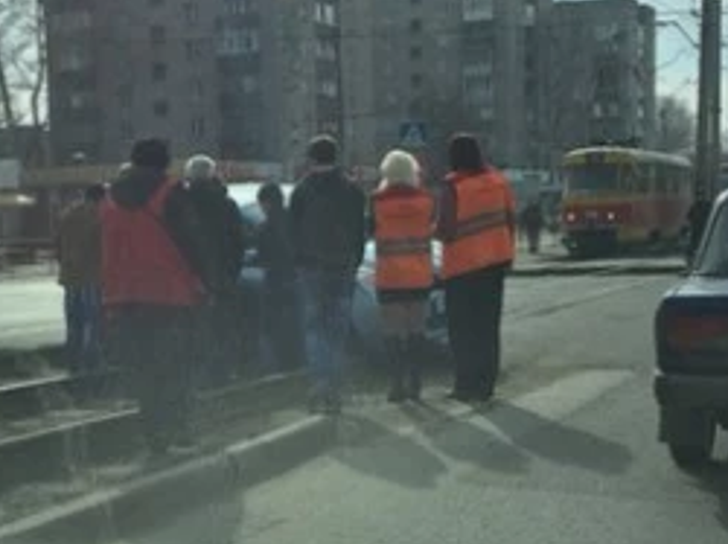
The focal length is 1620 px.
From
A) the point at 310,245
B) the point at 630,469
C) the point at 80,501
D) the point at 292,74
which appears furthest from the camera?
the point at 292,74

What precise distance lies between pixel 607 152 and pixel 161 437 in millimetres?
33772

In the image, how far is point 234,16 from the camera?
205 feet

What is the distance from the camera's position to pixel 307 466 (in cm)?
880

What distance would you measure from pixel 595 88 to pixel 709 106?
134 ft

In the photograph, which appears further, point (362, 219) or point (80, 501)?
point (362, 219)

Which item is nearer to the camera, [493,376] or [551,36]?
[493,376]

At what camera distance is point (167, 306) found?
905 centimetres

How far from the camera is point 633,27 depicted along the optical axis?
57.4 metres

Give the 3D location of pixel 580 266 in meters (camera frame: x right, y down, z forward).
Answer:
(4.56, -0.10, 35.07)

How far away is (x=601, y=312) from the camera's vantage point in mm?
19677

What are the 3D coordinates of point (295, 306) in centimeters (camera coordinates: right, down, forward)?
(-55, 28, 1301)

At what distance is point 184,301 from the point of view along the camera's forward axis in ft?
29.7

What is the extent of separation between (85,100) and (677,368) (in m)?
56.6

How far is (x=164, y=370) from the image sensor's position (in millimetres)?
9077

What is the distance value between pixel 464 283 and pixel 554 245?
141 ft

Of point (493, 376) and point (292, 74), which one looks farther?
point (292, 74)

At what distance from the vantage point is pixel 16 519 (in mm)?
6977

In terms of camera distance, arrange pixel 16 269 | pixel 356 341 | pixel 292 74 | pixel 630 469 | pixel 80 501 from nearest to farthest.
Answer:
pixel 80 501, pixel 630 469, pixel 356 341, pixel 16 269, pixel 292 74

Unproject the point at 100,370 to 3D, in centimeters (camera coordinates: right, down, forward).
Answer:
(-204, 76, 1247)

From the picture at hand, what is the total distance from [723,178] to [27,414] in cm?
4126

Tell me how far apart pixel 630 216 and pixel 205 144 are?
28.5 metres

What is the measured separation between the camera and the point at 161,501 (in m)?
7.58
